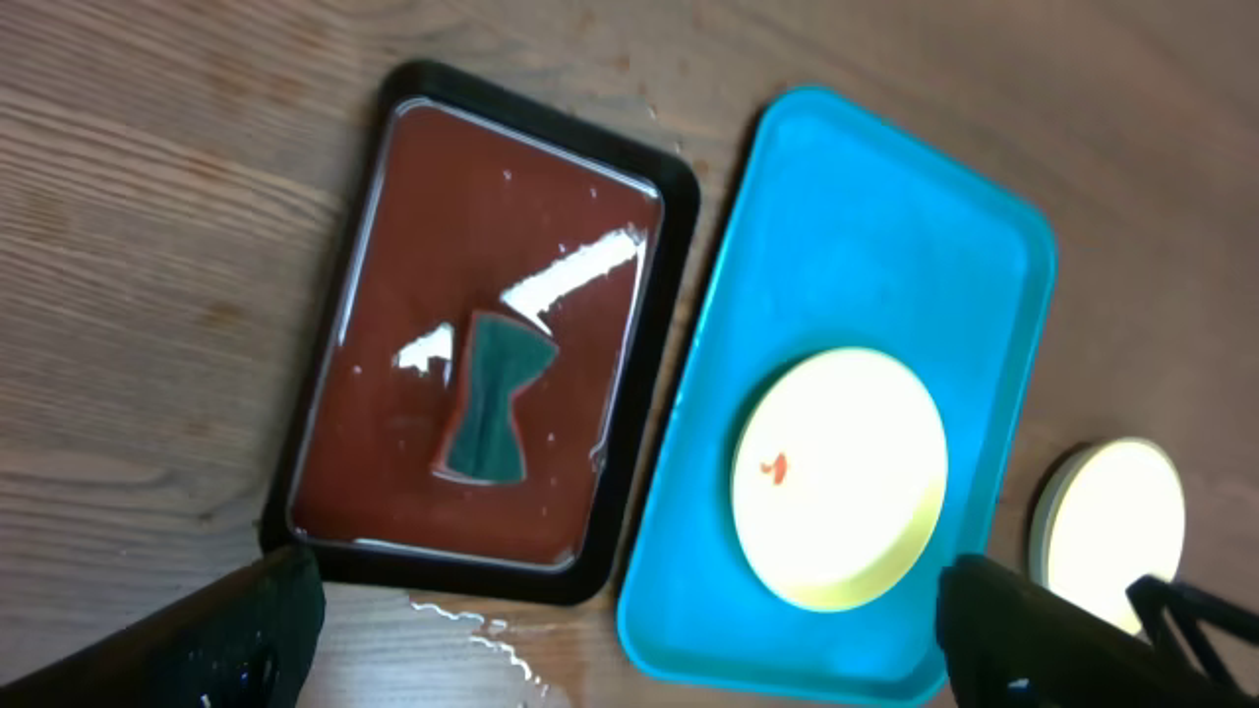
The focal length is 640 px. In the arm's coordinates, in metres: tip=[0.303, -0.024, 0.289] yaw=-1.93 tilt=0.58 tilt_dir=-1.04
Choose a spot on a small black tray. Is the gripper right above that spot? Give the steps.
Small black tray: at (351, 563)
Spot straight below the gripper: (434, 401)
Offset right in the image ≈ -0.045 m
Offset up in the image ≈ -0.088 m
Image right, in the arm's axes = (cos(yaw), sin(yaw)) = (cos(-1.93), sin(-1.93)) = (-0.352, -0.936)
Image up, in the arm's axes = (-sin(yaw), cos(yaw)) = (0.936, -0.352)
Move = offset right * image right + offset up * image up = -0.045 * (-0.352, -0.936) + (-0.088) * (0.936, -0.352) = (-0.067, 0.073) m
Goal = tip + move = (0.303, -0.024) + (-0.067, 0.073) = (0.236, 0.049) m
Length of the move = sqrt((-0.067)^2 + 0.073^2) = 0.099 m
Lined up (within 0.02 m)? 0.099 >= 0.02, so no
